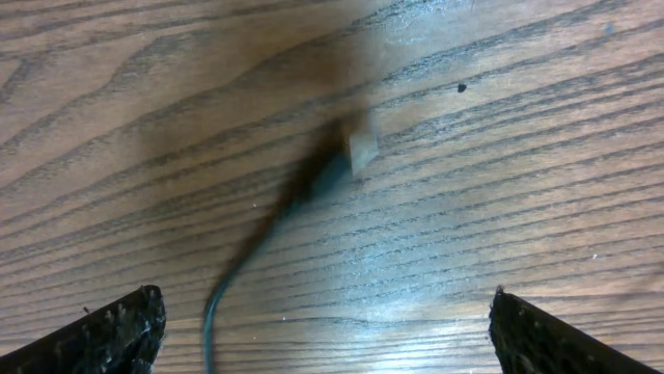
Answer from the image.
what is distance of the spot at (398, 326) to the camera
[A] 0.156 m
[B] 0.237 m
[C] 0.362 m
A
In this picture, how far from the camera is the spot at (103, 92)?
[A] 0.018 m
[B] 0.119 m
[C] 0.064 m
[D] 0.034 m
B
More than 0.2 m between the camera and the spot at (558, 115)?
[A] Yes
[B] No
B
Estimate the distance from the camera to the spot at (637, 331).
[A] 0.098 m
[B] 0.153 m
B
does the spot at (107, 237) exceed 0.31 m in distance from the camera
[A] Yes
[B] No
B
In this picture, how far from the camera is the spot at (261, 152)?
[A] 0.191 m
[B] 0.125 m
B
